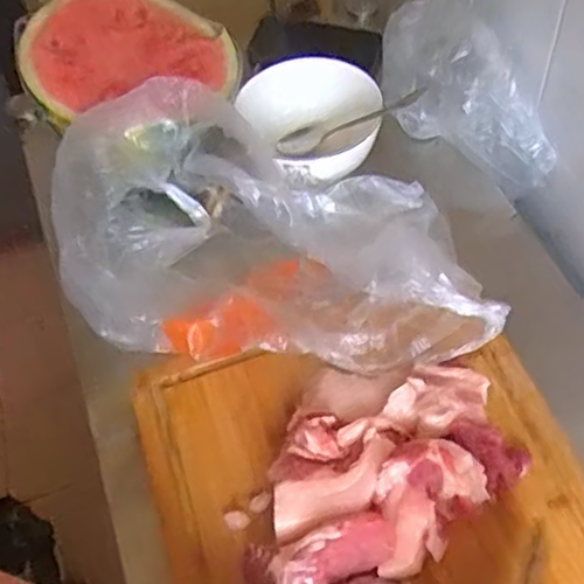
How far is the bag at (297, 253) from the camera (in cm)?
58.0
